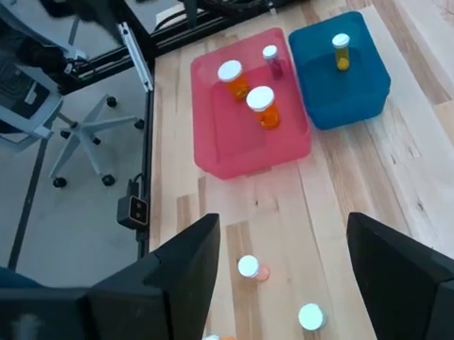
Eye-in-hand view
(1) I'm about to grab the white cap at (261, 95). How wide is it, in centimetres? Just the number.
Solution: 4.5
(2) Quick one: is the pink bin at (246, 142) under 30 centimeters wide?
Solution: Yep.
(3) Is the pink bin at (246, 142) nearer the camera than the blue bin at (332, 109), or is it the reverse?
Solution: blue bin
